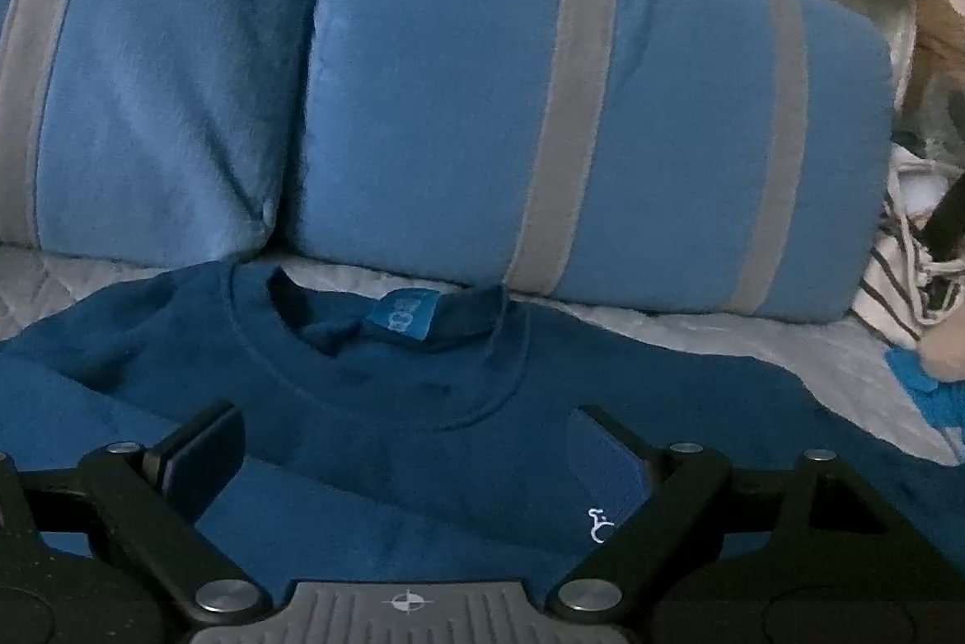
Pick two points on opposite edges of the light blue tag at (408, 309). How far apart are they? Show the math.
Real size: about 3.3 cm
Endpoints: (380, 300), (432, 317)
Apparent size = sqrt((432 - 380)^2 + (317 - 300)^2) = 55 px
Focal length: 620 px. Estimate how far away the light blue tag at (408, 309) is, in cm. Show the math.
Depth = focal length * real size / apparent size = 620 * 3.3 / 55 = 37.2 cm
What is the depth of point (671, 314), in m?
0.482
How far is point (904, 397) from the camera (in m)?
0.444
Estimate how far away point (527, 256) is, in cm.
43.5
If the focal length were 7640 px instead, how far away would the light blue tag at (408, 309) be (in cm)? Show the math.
Depth = focal length * real size / apparent size = 7640 * 3.3 / 55 = 458.4 cm
